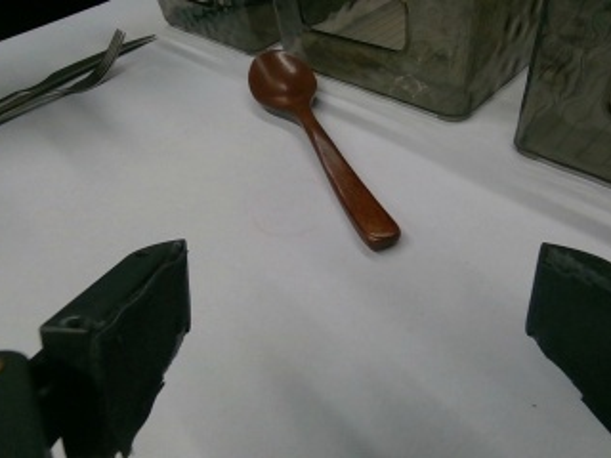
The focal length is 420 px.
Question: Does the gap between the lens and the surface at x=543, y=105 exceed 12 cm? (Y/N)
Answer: Y

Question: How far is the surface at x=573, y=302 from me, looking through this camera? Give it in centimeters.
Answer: 7.8

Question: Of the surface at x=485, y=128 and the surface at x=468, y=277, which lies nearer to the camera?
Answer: surface at x=468, y=277

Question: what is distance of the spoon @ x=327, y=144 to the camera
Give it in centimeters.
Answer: 21.7

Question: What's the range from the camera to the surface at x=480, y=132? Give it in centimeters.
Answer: 21.4

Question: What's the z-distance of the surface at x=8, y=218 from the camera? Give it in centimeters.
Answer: 24.1

